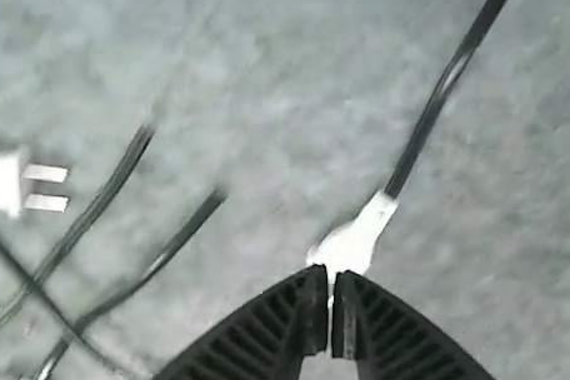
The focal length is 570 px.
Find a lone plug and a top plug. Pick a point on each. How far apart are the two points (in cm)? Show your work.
Lone plug: at (354, 241), depth ≈ 22.9 cm
Top plug: at (13, 183), depth ≈ 22.8 cm
Offset across the image ≈ 13.8 cm
Depth offset = 22.9 − 22.8 = 0.1 cm
Straight-line distance = √(offset across the image² + depth offset²) = √(13.8² + 0.1²) = 13.8 cm
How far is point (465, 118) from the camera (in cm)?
20.9
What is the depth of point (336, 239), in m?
0.229
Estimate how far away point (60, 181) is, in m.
0.227
